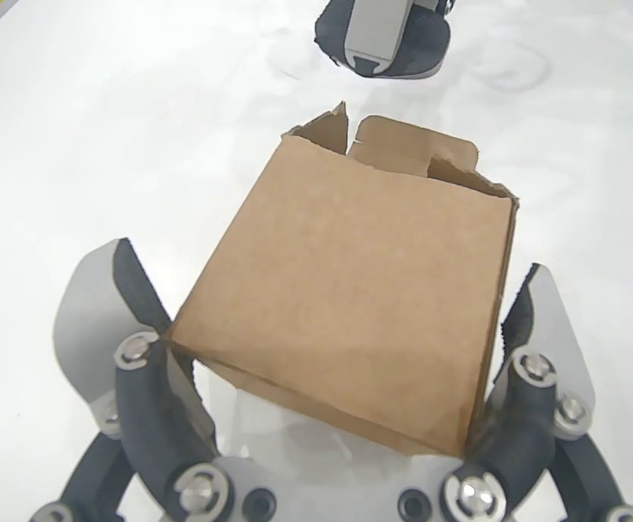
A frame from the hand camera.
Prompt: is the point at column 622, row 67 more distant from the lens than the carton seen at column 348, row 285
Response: yes

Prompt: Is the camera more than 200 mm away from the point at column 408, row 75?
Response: no

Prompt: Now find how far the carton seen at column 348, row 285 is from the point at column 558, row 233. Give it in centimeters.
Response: About 16.4 cm apart.

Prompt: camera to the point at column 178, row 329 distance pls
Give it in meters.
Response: I'd say 0.096 m.

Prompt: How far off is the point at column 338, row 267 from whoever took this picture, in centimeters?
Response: 10.0 cm.

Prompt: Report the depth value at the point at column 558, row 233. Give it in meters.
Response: I'd say 0.196 m.

